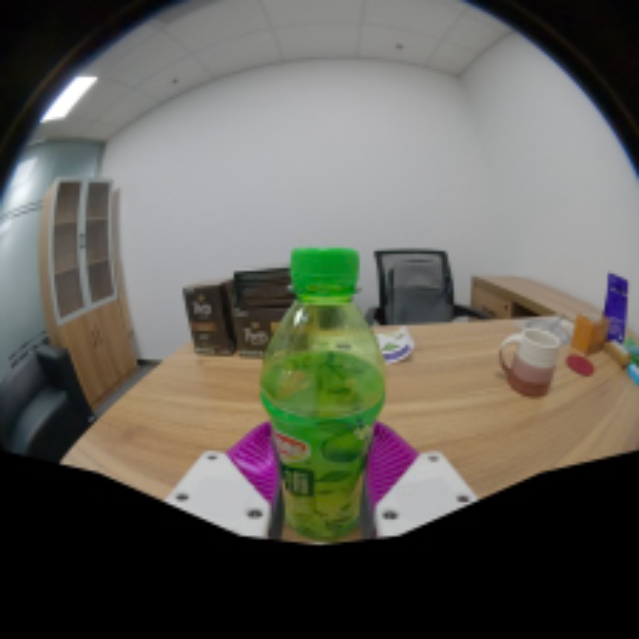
how far is it the wooden table seen at (172, 429) to the mug seen at (532, 355)
A rough figure will do.

49 centimeters.

Tell me the distance from the camera to the bottle seen at (320, 400). A rough figure will do.

8 centimeters.

For the green cap seen at (323, 275), is its width over 1 centimeter? Reply YES or NO.

YES.

How far off is the mug seen at (532, 355) from whoever took this picture? A rough figure will do.

24 centimeters.

